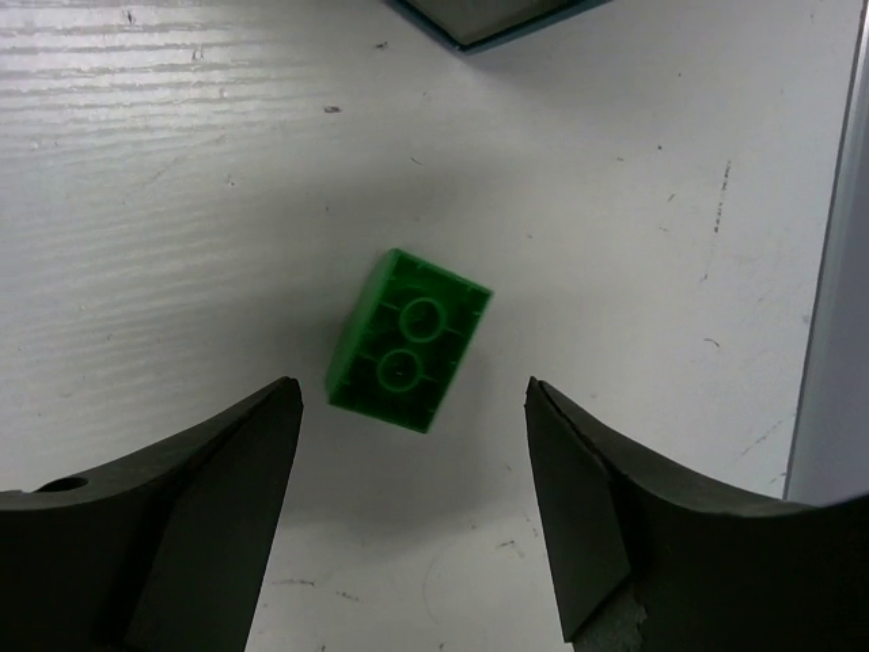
Straight-line range from the fingertips to the green lego located at (412, 325): 2 cm.
